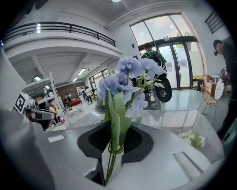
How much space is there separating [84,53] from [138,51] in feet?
8.511

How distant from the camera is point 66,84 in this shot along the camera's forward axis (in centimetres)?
443.4

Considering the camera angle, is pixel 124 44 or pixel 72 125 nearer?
pixel 72 125

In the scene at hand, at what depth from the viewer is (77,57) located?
1.999m

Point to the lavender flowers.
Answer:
(125,80)

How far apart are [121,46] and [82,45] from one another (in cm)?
244.2

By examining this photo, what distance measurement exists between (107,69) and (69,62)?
8.156 feet

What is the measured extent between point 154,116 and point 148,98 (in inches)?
84.98

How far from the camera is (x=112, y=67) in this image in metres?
3.660

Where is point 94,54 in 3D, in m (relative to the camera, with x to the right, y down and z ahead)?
(-1.095, -1.882, 2.303)

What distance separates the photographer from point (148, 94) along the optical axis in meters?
2.750

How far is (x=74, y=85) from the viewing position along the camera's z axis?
5.042 metres

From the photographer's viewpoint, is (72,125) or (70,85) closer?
(72,125)

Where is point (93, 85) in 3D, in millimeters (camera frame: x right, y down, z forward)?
(-2295, -755, 5090)

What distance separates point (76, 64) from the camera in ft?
8.171

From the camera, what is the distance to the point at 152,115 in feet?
1.253

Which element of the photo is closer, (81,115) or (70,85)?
(81,115)

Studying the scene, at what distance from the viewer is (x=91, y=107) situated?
11.536 feet
